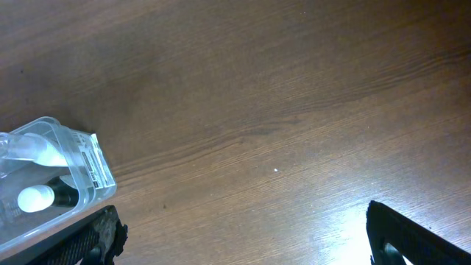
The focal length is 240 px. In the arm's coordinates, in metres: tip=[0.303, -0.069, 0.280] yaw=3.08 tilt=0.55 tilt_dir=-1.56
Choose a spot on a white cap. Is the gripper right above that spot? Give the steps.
White cap: pixel (37, 195)
Going straight down, the gripper lands at: (242, 175)
Offset right in the picture ≈ -0.243 m
Offset up in the picture ≈ -0.020 m
Picture right, in the arm's axes = (cos(yaw), sin(yaw)) = (cos(3.08), sin(3.08)) = (-0.998, 0.062)
Picture up, in the arm's axes = (-sin(yaw), cos(yaw)) = (-0.062, -0.998)
Move = offset right × picture right + offset up × picture up = -0.243 × (-0.998, 0.062) + (-0.020) × (-0.062, -0.998) = (0.244, 0.005) m
Goal = tip + move = (0.303, -0.069) + (0.244, 0.005) = (0.547, -0.064) m
Length of the move = √(0.244² + 0.005²) = 0.244 m
Lined up (within 0.02 m)? 0.244 ≥ 0.02, so no
